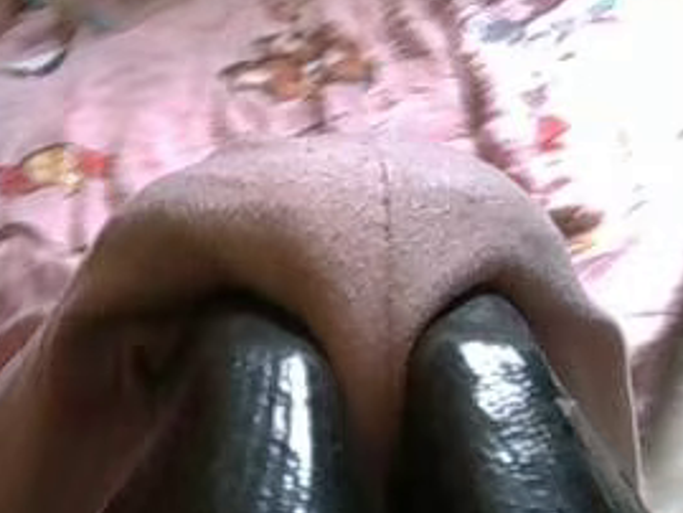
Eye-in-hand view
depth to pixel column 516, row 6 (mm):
1300
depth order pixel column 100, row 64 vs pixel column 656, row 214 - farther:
pixel column 100, row 64
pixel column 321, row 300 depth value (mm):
75
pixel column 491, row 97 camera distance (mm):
1039
